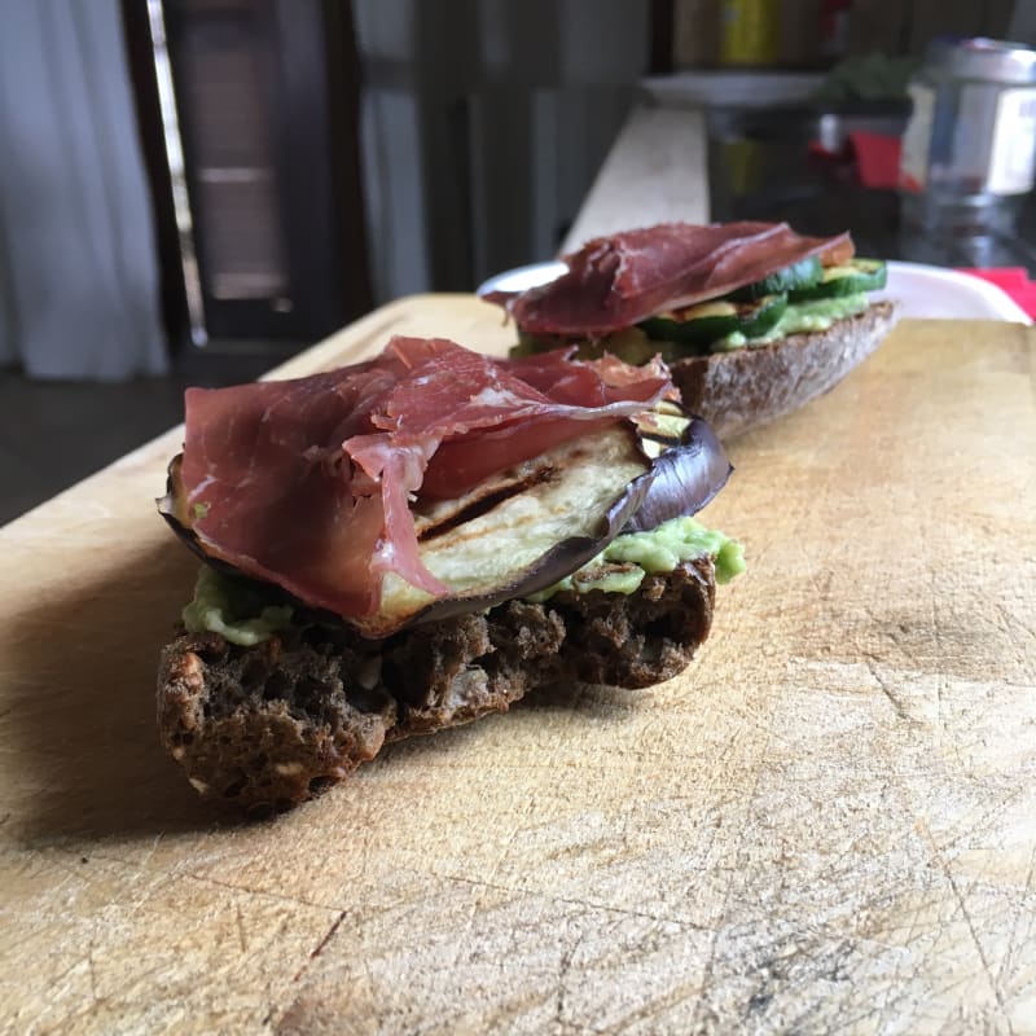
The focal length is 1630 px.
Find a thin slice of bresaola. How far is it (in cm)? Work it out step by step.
Location: (377, 459)
Edge pixels: (179, 525), (664, 377)
Apparent span = √((664 − 179)² + (525 − 377)²) = 507 px
Physical span ≈ 9.6 cm
Depth = focal length × physical span / apparent span = 1630 × 9.6 / 507 = 30.9 cm
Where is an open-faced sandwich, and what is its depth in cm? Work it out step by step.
Location: (427, 556)
Edge pixels: (163, 654), (718, 452)
Apparent span = √((718 − 163)² + (654 − 452)²) = 591 px
Physical span ≈ 10.9 cm
Depth = focal length × physical span / apparent span = 1630 × 10.9 / 591 = 30.1 cm
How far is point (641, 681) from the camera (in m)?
0.313
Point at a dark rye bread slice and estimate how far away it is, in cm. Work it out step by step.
Location: (403, 681)
Edge pixels: (162, 740), (710, 611)
Apparent span = √((710 − 162)² + (740 − 611)²) = 563 px
Physical span ≈ 10.2 cm
Depth = focal length × physical span / apparent span = 1630 × 10.2 / 563 = 29.5 cm
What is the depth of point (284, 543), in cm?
29.3
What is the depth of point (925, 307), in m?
0.547
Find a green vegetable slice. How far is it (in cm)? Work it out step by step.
Location: (716, 320)
Edge pixels: (645, 330), (786, 308)
Apparent span = √((786 − 645)² + (330 − 308)²) = 143 px
Physical span ≈ 3.7 cm
Depth = focal length × physical span / apparent span = 1630 × 3.7 / 143 = 42.2 cm
